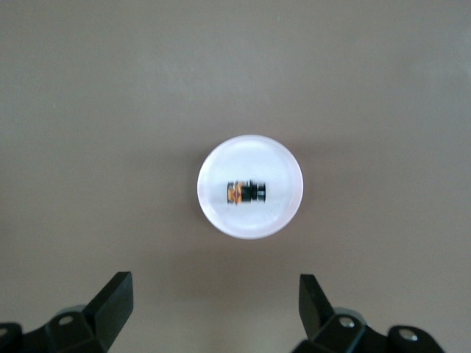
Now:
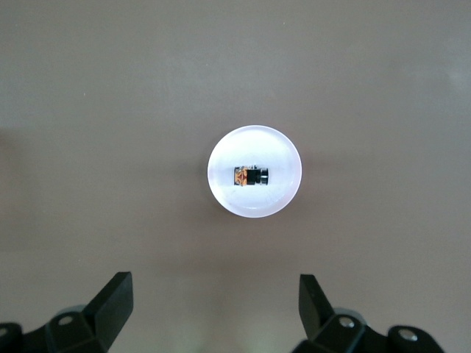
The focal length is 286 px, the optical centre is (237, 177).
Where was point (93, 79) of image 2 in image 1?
[64, 89]
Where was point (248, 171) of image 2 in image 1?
[243, 188]
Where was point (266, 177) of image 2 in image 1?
[264, 193]
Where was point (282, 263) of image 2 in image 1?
[284, 285]
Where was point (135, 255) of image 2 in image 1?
hidden
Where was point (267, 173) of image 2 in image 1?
[264, 188]
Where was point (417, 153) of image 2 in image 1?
[431, 160]
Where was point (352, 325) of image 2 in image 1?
on the gripper
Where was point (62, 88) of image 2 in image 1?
[29, 100]
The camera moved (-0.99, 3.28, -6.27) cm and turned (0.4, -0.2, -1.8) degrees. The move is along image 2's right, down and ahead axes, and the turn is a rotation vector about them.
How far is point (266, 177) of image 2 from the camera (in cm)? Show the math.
Same point in image 1: (264, 193)
Lens distortion: small
Without the rotation = (264, 193) rotated by (-0.4, 0.2, 1.8) degrees = (264, 196)
Shift in y = 196 − 177 = 19 px
Pixels from centre = 196 − 177 = 19 px
Depth = (focal length × move down − pixels from centre × move ahead) ÷ shift = (286 × 3.28 − 19 × (-6.27)) ÷ 19 = (938.08 − (-119.13)) ÷ 19 = 1057.21 ÷ 19 = 55.6 cm
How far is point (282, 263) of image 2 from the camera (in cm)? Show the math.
Same point in image 1: (284, 285)
Lens distortion: small
Without the rotation = (284, 285) rotated by (-0.4, 0.2, 1.8) degrees = (282, 289)
Shift in y = 289 − 263 = 26 px
Pixels from centre = 289 − 177 = 112 px
Depth = (focal length × move down − pixels from centre × move ahead) ÷ shift = (286 × 3.28 − 112 × (-6.27)) ÷ 26 = (938.08 − (-702.24)) ÷ 26 = 1640.32 ÷ 26 = 63.1 cm
